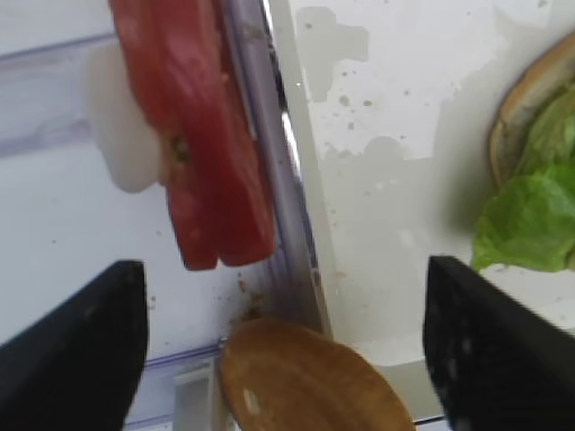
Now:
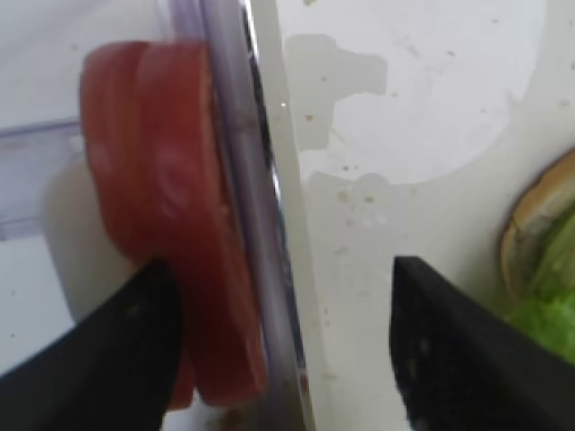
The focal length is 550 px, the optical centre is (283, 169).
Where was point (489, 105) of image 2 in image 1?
[474, 7]
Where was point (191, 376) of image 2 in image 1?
[212, 230]
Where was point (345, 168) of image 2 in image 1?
[344, 74]
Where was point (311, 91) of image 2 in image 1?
[310, 1]
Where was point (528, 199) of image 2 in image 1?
[513, 95]
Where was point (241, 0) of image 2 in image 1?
out of view
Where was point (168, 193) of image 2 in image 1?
[185, 57]
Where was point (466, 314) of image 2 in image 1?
on the gripper
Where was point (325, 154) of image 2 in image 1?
[325, 60]
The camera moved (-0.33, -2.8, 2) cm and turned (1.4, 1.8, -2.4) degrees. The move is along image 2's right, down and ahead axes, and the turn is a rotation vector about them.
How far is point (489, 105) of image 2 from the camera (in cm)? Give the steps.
Same point in image 1: (474, 7)
Lens distortion: small
Corrected for the turn = (474, 7) rotated by (-1.4, -1.8, 2.4) degrees = (460, 31)
Disparity in y = 31 - 105 = -74 px
Pixels from centre = 31 - 169 = -138 px
Depth = (focal length * move down - pixels from centre * move ahead) / disparity = (550 * (-2.8) - (-138) * 2) / (-74) = (-1540 - (-276)) / (-74) = -1264 / (-74) = 17.1 cm
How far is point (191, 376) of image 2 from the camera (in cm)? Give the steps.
Same point in image 1: (212, 230)
Lens distortion: small
Corrected for the turn = (212, 230) rotated by (-1.4, -1.8, 2.4) degrees = (191, 241)
Disparity in y = 241 - 376 = -135 px
Pixels from centre = 241 - 169 = 72 px
Depth = (focal length * move down - pixels from centre * move ahead) / disparity = (550 * (-2.8) - 72 * 2) / (-135) = (-1540 - 144) / (-135) = -1684 / (-135) = 12.5 cm
